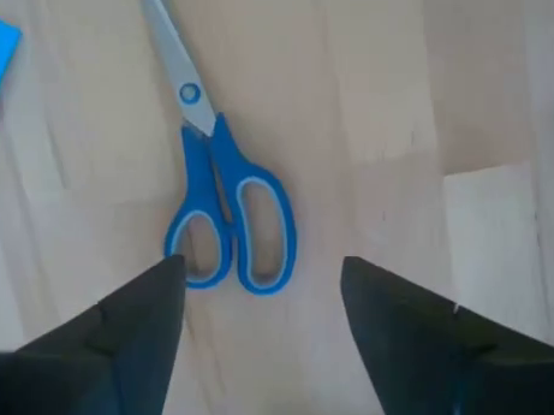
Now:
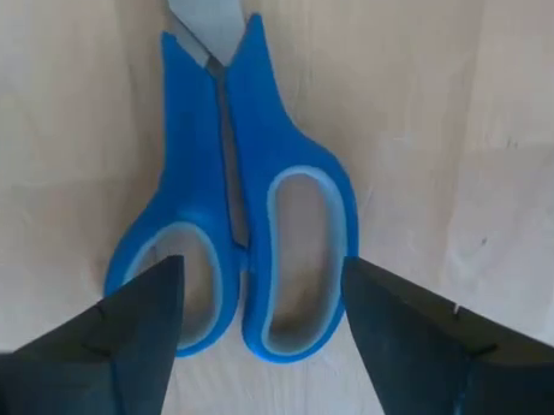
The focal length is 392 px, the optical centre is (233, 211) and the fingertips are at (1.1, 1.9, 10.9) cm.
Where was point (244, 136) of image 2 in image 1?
[221, 165]
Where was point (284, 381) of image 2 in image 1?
[267, 307]
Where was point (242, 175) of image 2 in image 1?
[222, 183]
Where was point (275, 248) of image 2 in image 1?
[246, 225]
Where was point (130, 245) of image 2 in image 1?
[174, 226]
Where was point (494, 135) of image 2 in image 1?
[367, 152]
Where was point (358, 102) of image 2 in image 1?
[283, 145]
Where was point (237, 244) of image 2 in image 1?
[226, 222]
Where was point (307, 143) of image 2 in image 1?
[253, 166]
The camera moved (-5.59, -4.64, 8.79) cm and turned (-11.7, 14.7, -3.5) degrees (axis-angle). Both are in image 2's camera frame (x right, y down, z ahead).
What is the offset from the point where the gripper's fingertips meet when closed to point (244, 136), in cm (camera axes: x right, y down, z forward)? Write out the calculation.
In image 1: (221, 165)
Lens distortion: small
Corrected for the turn = (221, 165) rotated by (11.7, -14.7, 3.5) degrees = (120, 72)
Disparity in x = 120 - 244 = -124 px
Pixels from centre = 120 - 233 = -113 px
Depth = (focal length × move right - pixels from centre × move ahead) / disparity = (392 × (-5.59) - (-113) × 8.79) / (-124) = (-2191.28 - (-993.27)) / (-124) = -1198.01 / (-124) = 9.7 cm
Right of the camera = (x - centre x) × depth / focal length = (244 - 233) × 9.7 / 392 = 0.3 cm
Down from the camera = (y - centre y) × depth / focal length = (136 - 211) × 9.7 / 392 = -1.9 cm
From the fingertips = (right, down, depth) - fingertips = (0.3, -1.9, 9.7) - (1.1, 1.9, 10.9) = (-0.8, -3.8, -1.2) cm
Between the fingers? no
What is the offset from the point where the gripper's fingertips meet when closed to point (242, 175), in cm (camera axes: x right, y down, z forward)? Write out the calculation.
In image 1: (222, 183)
Lens distortion: small
Corrected for the turn = (222, 183) rotated by (11.7, -14.7, 3.5) degrees = (120, 93)
Disparity in x = 120 - 242 = -122 px
Pixels from centre = 120 - 233 = -113 px
Depth = (focal length × move right - pixels from centre × move ahead) / disparity = (392 × (-5.59) - (-113) × 8.79) / (-122) = (-2191.28 - (-993.27)) / (-122) = -1198.01 / (-122) = 9.8 cm
Right of the camera = (x - centre x) × depth / focal length = (242 - 233) × 9.8 / 392 = 0.2 cm
Down from the camera = (y - centre y) × depth / focal length = (175 - 211) × 9.8 / 392 = -0.9 cm
From the fingertips = (right, down, depth) - fingertips = (0.2, -0.9, 9.8) - (1.1, 1.9, 10.9) = (-0.9, -2.8, -1.1) cm
Between the fingers? no
